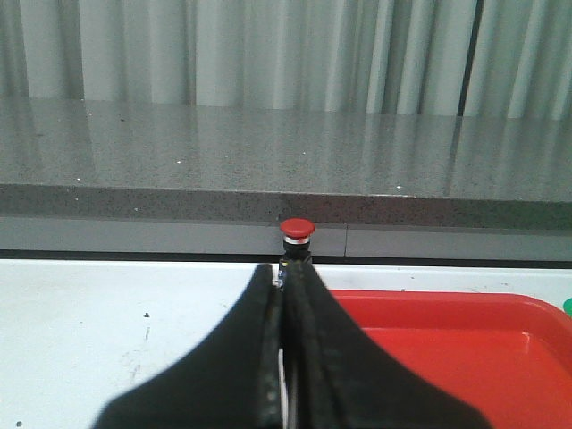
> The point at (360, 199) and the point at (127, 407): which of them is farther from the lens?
Of the point at (360, 199) and the point at (127, 407), the more remote from the camera is the point at (360, 199).
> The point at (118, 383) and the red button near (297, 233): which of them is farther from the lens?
Of the point at (118, 383) and the red button near (297, 233), the more remote from the camera is the red button near (297, 233).
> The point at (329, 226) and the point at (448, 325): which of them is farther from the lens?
Of the point at (329, 226) and the point at (448, 325), the more remote from the camera is the point at (329, 226).
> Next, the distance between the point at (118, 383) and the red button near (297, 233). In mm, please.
From the point at (118, 383) to the red button near (297, 233) it is 215 millimeters.
